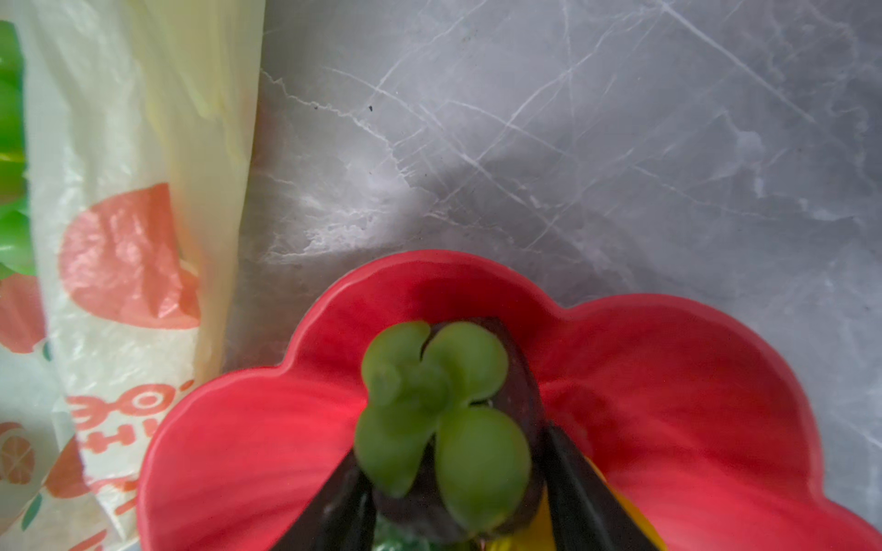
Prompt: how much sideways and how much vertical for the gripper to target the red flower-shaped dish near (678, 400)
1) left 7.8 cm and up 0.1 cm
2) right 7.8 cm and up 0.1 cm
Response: 2

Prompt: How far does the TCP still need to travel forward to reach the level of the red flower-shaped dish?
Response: 1.6 cm.

